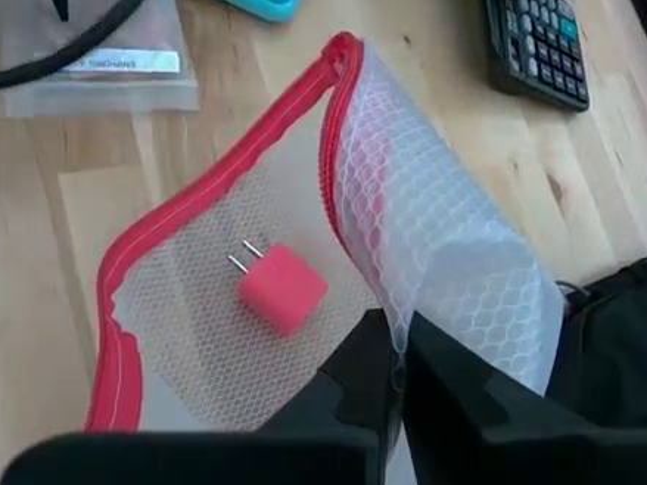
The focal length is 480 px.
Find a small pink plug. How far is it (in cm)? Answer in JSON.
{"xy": [279, 288], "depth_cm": 27.9}
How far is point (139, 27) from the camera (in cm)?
29.7
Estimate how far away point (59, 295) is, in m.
0.243
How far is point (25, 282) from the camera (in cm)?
23.9
